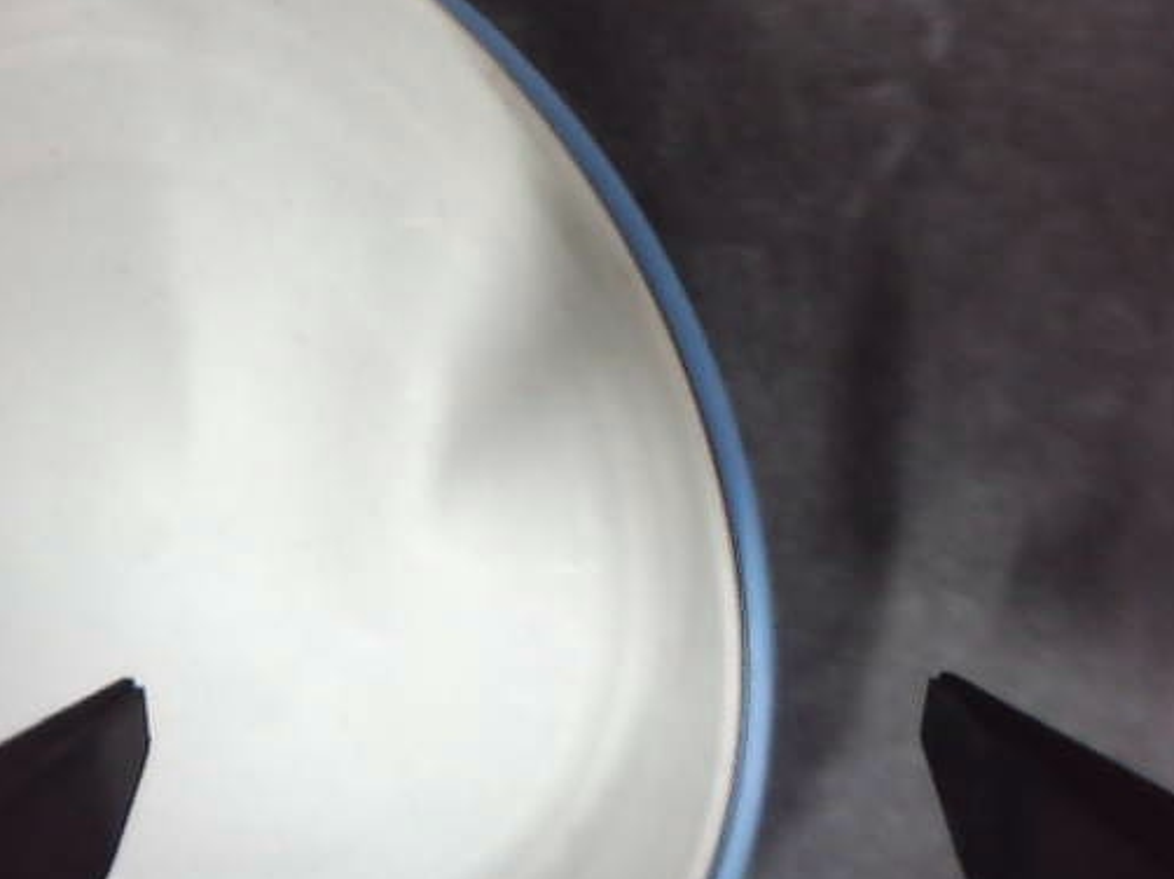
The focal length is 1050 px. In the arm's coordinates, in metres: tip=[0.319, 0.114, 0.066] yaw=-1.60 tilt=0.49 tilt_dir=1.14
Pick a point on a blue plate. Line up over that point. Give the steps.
Blue plate: pixel (714, 464)
Where the gripper would land: (640, 627)
Offset right in the image ≈ 0.010 m
Offset up in the image ≈ 0.025 m
Image right, in the arm's axes = (cos(yaw), sin(yaw)) = (cos(-1.60), sin(-1.60)) = (-0.029, -1.000)
Image up, in the arm's axes = (-sin(yaw), cos(yaw)) = (1.000, -0.029)
Move = offset right × image right + offset up × image up = 0.010 × (-0.029, -1.000) + 0.025 × (1.000, -0.029) = (0.025, -0.011) m
Target = tip + move = (0.319, 0.114) + (0.025, -0.011) = (0.344, 0.103) m
Length of the move = √(0.025² + (-0.011)²) = 0.027 m
Lined up before moving (within 0.02 m)? 0.027 ≥ 0.02, so no
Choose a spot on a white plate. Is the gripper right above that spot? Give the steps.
White plate: pixel (235, 365)
Where the gripper would land: (640, 627)
Offset right in the image ≈ -0.074 m
Offset up in the image ≈ 0.034 m
Image right, in the arm's axes = (cos(yaw), sin(yaw)) = (cos(-1.60), sin(-1.60)) = (-0.029, -1.000)
Image up, in the arm's axes = (-sin(yaw), cos(yaw)) = (1.000, -0.029)
Move = offset right × image right + offset up × image up = -0.074 × (-0.029, -1.000) + 0.034 × (1.000, -0.029) = (0.036, 0.073) m
Target = tip + move = (0.319, 0.114) + (0.036, 0.073) = (0.355, 0.187) m
Length of the move = √(0.036² + 0.073²) = 0.081 m
Lined up (within 0.02 m)? 0.081 ≥ 0.02, so no
